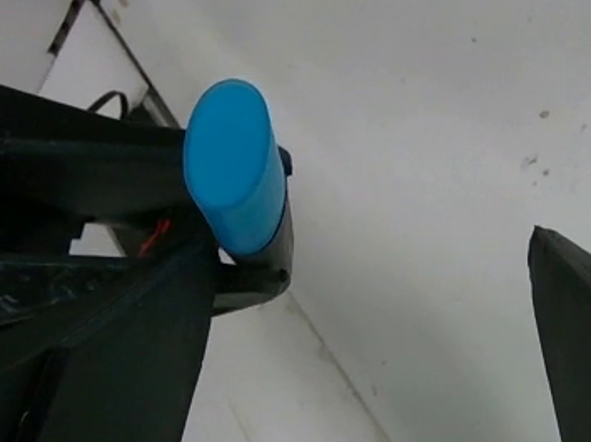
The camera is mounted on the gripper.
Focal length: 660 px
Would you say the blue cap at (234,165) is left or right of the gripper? Left
